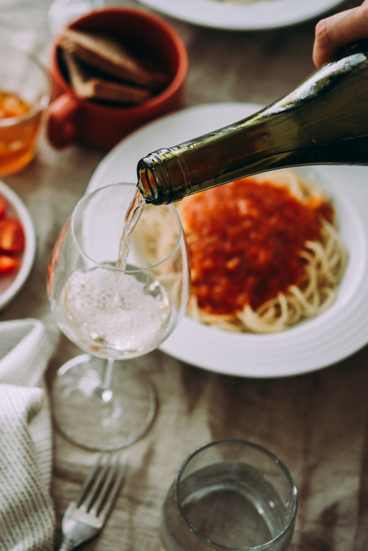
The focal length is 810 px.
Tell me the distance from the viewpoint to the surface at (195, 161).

42.4cm

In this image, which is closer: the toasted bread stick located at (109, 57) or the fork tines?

the fork tines

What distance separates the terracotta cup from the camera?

61.6cm

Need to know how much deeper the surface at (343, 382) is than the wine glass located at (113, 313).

8.0cm

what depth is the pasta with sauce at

60.2cm

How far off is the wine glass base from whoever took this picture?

55.8cm

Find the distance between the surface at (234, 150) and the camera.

43.4cm

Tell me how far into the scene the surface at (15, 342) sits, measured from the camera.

54.1cm

